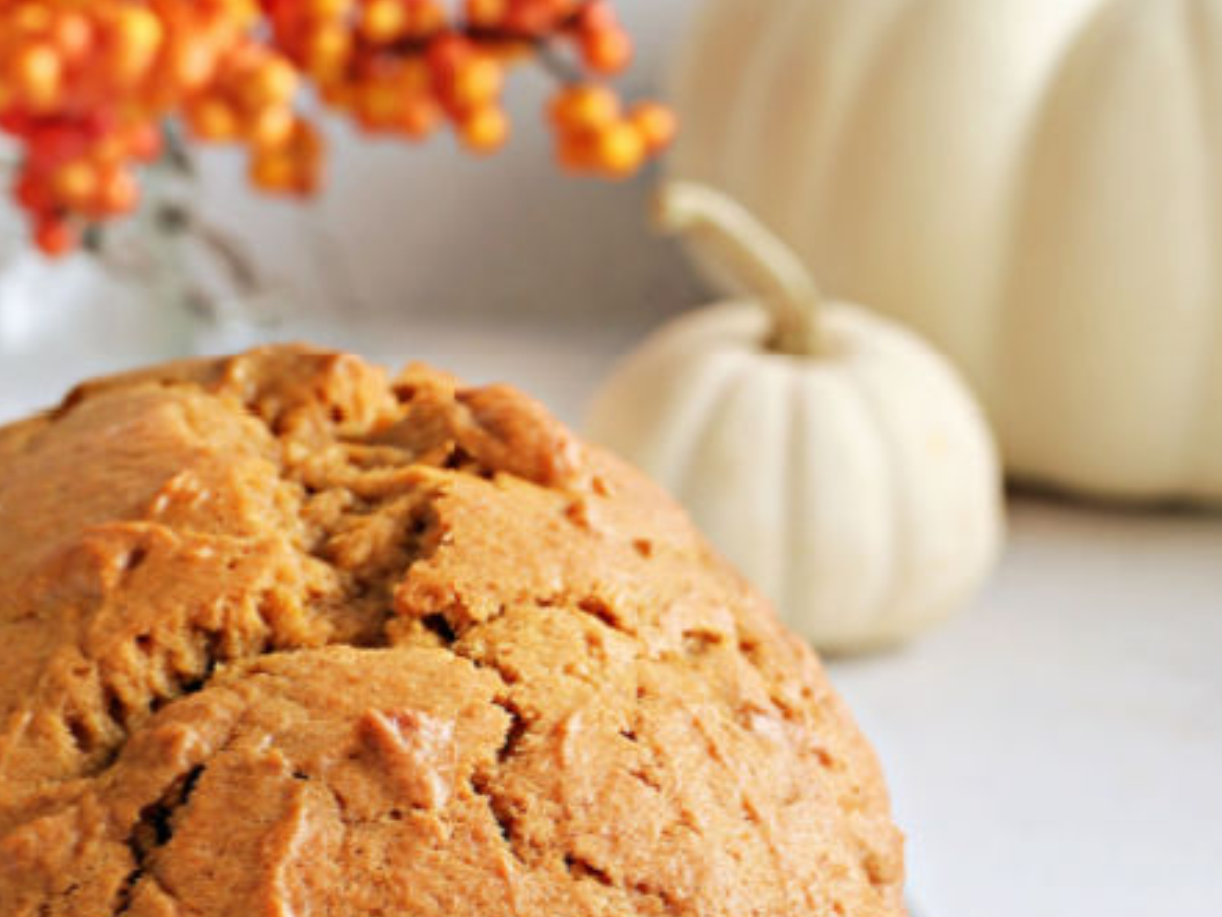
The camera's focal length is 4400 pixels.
length estimate for the small white pumpkin @ (810,439) = 0.08 m
Euclidean distance the pumpkin loaf cake @ (344,813) to the pumpkin stem @ (746,259) = 0.31 m
the pumpkin stem @ (746,259)_width = 0.01 m
